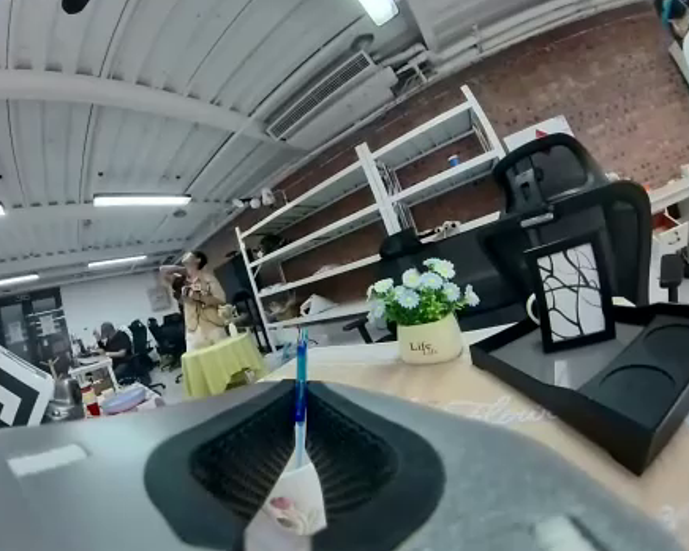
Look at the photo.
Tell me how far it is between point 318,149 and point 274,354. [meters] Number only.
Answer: 2.580
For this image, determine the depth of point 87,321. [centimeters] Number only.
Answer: 311.9
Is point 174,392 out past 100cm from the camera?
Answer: Yes
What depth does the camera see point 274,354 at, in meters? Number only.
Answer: 2.692
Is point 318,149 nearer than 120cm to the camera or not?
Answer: No
